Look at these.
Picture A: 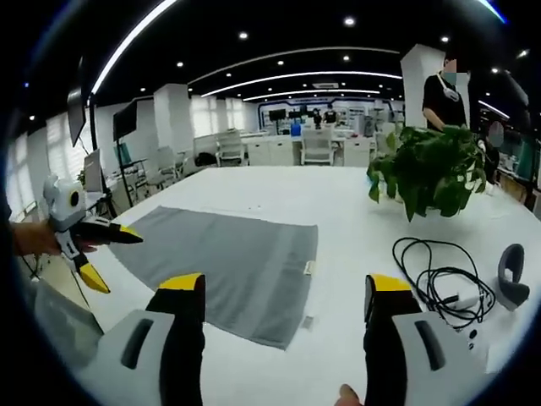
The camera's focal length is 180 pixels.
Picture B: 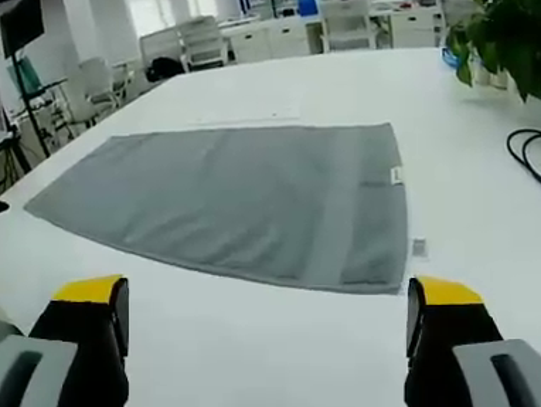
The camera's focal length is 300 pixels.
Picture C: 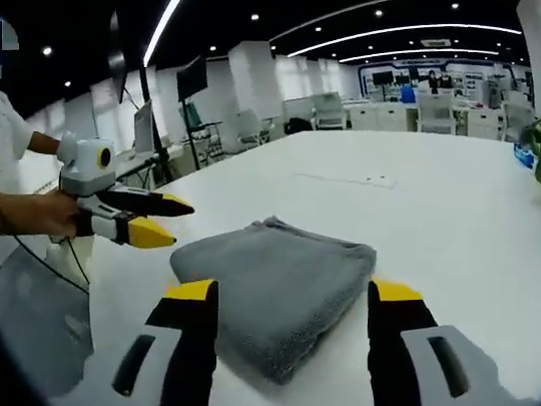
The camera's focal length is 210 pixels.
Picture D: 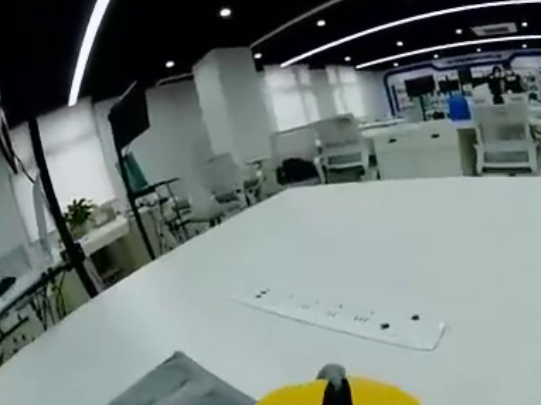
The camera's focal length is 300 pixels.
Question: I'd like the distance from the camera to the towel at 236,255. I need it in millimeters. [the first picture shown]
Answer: Approximately 407 millimeters.

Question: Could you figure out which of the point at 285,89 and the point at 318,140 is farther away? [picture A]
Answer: The point at 285,89 is the more distant one.

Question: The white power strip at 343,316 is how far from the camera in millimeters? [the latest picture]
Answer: About 316 millimeters from the camera.

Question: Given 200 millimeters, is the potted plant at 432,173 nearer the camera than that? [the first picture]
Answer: No

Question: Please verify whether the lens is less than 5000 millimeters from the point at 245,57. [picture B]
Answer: Yes

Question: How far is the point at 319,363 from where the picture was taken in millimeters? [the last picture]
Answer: I'd estimate 256 millimeters.

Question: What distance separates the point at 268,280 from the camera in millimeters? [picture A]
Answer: It's about 329 millimeters away.

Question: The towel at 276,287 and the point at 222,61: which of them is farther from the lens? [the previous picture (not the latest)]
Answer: It's the point at 222,61.

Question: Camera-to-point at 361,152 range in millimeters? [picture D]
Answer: Roughly 2707 millimeters.

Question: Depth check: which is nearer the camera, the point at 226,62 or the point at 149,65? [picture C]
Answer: The point at 149,65.

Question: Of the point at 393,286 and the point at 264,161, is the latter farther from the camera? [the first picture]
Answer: Yes

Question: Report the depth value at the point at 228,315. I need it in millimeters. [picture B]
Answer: About 268 millimeters.

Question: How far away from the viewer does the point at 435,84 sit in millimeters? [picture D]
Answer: It's 4740 millimeters away.

